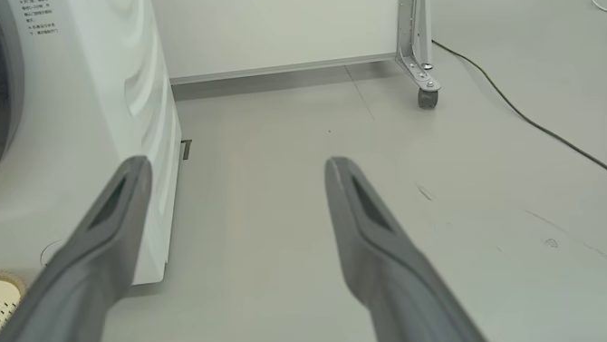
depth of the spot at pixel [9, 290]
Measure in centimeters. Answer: I'd say 48.1 cm.
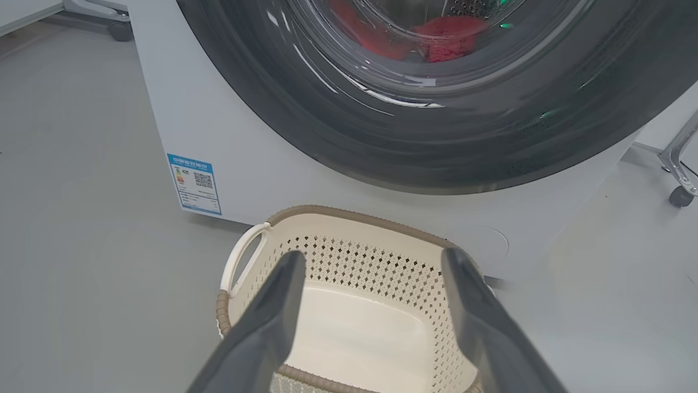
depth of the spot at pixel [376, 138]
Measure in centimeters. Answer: I'd say 35.8 cm.
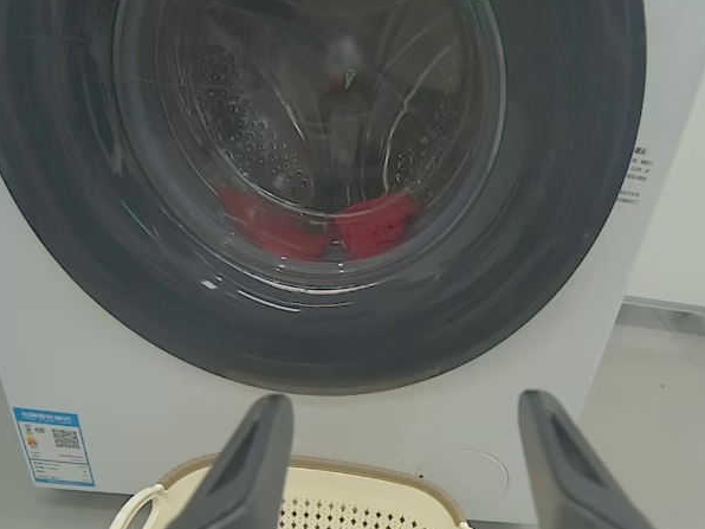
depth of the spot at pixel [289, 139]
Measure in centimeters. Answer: I'd say 50.7 cm.
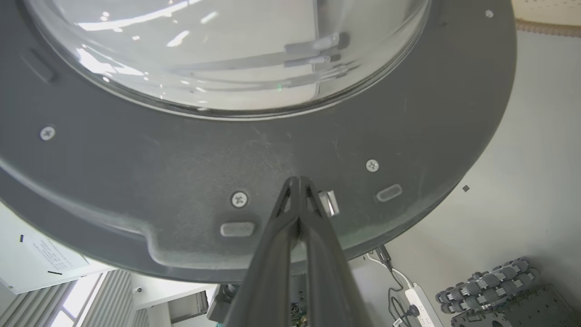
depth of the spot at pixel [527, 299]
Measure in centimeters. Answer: I'd say 32.7 cm.
